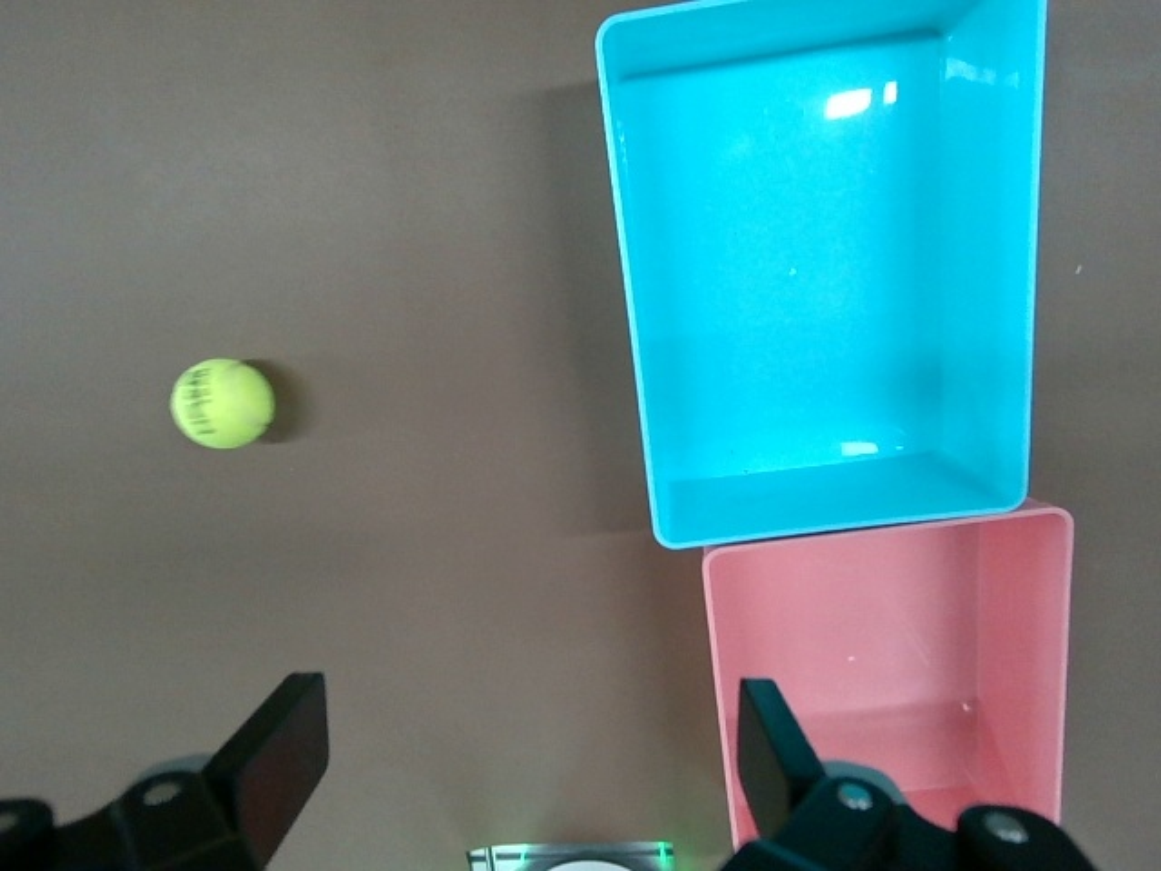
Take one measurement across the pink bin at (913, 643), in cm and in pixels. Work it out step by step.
Real span ~ 25.8 cm
Opposite edges: (716, 686), (1065, 658)
Span in pixels = sqrt((1065 - 716)**2 + (686 - 658)**2) = 350 px
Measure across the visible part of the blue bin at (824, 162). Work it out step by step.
Real span ~ 25.8 cm
Opposite edges: (625, 281), (1035, 236)
Span in pixels = sqrt((1035 - 625)**2 + (281 - 236)**2) = 412 px
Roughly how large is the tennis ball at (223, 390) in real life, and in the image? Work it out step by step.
Real span ~ 6.6 cm
Opposite edges: (223, 360), (223, 447)
Span in pixels = 447 - 360 = 87 px
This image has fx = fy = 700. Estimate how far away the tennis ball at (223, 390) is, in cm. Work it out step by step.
Depth = focal length * real span / span in pixels = 700 * 6.6 / 87 = 53.1 cm
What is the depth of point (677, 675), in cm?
61.0
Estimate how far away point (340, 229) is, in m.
0.52
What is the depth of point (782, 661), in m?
0.60
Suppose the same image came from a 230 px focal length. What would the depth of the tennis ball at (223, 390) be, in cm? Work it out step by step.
Depth = focal length * real span / span in pixels = 230 * 6.6 / 87 = 17.4 cm
